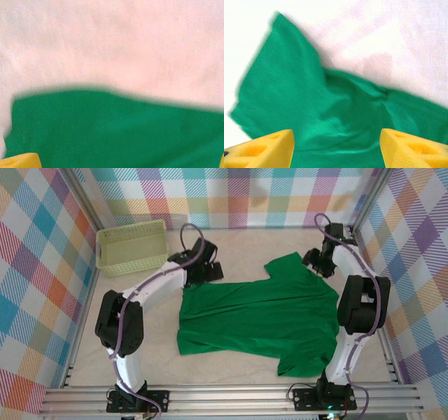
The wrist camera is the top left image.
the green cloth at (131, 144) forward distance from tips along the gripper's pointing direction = 82 mm
